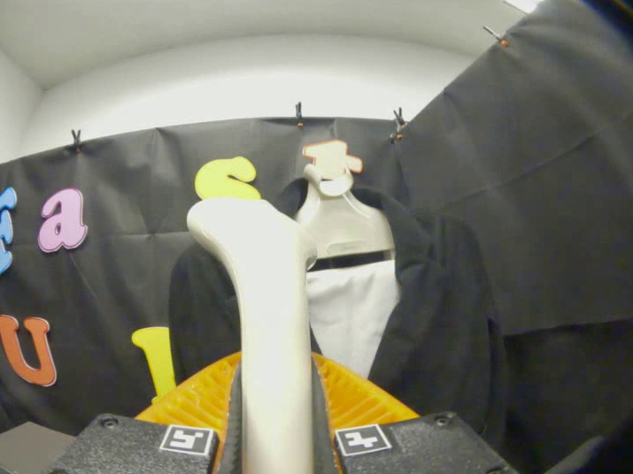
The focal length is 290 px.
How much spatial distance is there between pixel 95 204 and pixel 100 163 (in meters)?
0.170

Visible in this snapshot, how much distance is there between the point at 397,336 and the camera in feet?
0.907

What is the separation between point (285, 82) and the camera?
3.380 ft

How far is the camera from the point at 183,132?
79.4 cm

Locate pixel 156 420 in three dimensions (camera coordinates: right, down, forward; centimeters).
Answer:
(-5.1, 7.1, 6.4)

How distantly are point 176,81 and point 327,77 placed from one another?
0.676 m

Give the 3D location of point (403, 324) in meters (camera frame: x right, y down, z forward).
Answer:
(0.094, 0.104, 0.280)

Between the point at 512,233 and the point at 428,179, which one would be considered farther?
the point at 428,179

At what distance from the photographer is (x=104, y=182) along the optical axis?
2.249ft

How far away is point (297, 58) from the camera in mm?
1096

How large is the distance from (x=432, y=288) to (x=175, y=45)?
70.65 inches

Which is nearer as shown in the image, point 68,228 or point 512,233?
point 512,233

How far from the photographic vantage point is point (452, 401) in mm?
264

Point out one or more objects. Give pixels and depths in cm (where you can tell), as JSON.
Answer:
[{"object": "black jacket", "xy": [434, 317], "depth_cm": 28.9}, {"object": "white garment steamer", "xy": [266, 342]}, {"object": "pale mannequin hanger", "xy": [340, 218]}, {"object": "white shirt", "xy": [352, 311], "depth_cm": 29.9}]

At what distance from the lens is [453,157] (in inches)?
27.88

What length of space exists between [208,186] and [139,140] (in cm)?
32.3

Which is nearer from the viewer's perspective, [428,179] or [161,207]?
[161,207]

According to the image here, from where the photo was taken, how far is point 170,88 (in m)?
0.966
